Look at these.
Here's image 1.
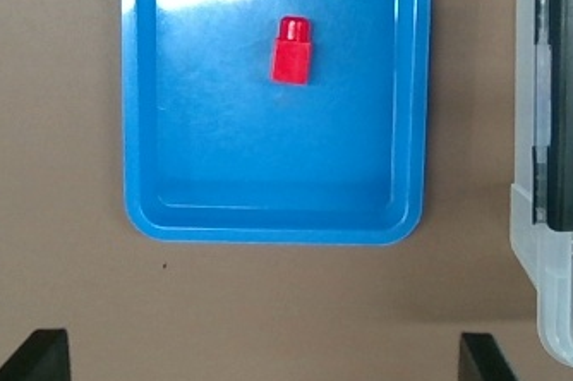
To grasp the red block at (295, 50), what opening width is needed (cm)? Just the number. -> 4
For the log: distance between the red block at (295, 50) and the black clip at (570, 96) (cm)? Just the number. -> 23
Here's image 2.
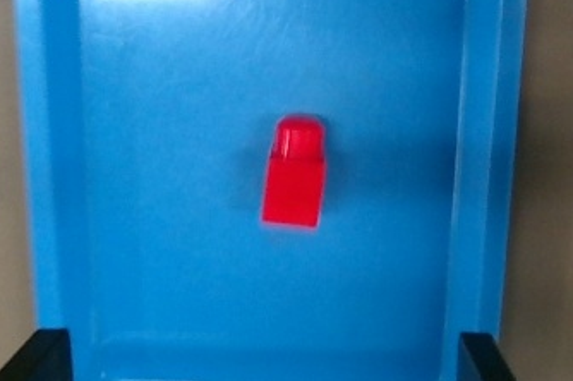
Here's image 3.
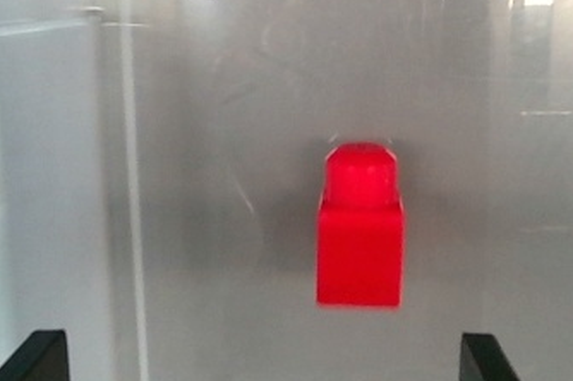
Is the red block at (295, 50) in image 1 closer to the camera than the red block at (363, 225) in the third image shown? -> no
